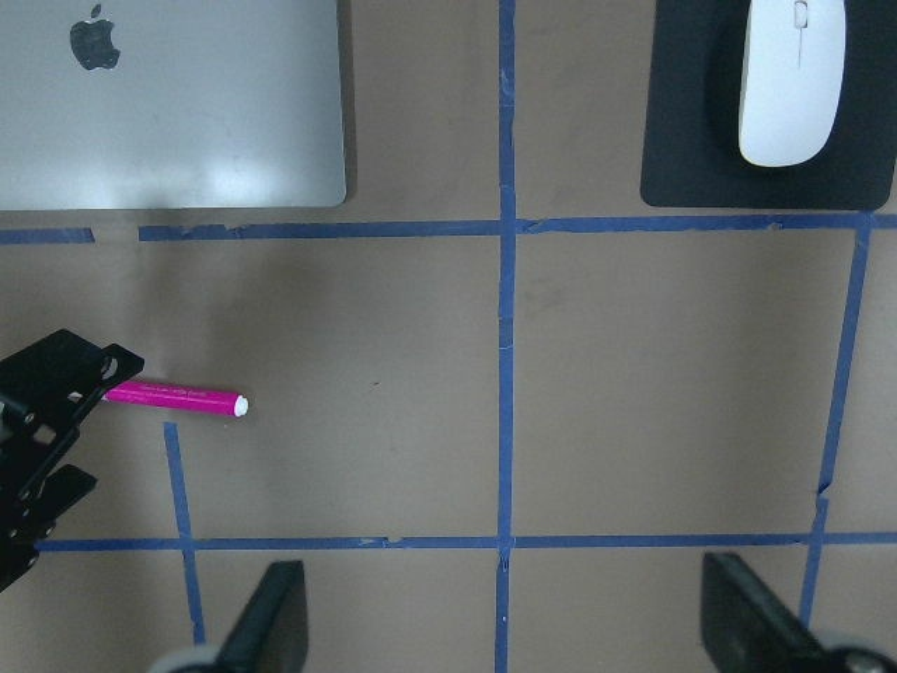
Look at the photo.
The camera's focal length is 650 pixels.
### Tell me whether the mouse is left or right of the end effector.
Right

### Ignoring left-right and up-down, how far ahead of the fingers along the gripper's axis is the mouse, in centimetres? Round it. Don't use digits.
Twenty-four centimetres

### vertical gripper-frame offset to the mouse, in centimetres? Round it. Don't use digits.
Up: twenty-one centimetres

